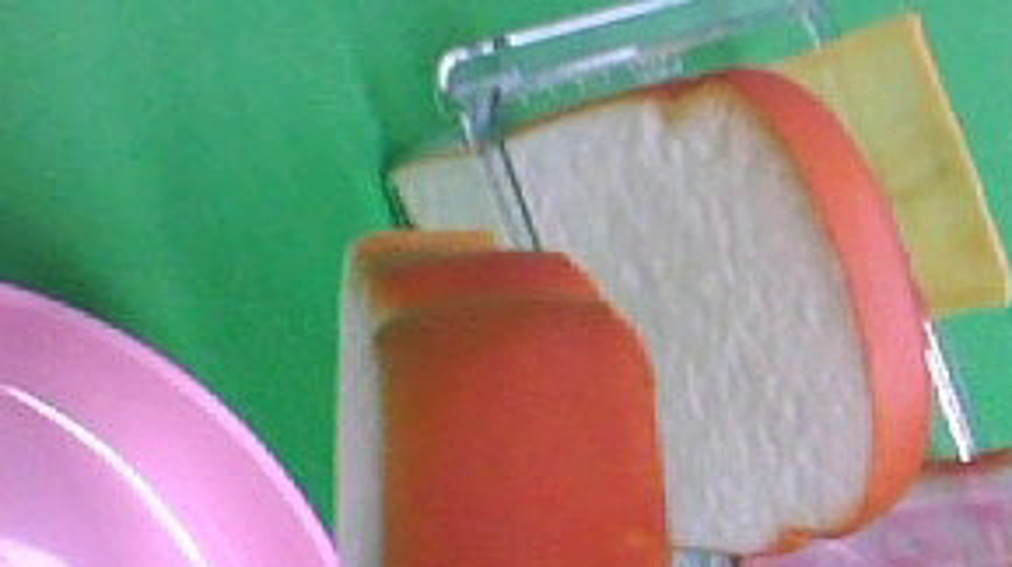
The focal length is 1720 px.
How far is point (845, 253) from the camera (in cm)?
31.5
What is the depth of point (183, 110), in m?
0.390
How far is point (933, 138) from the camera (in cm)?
42.8
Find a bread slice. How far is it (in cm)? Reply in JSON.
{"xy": [719, 201], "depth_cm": 33.6}
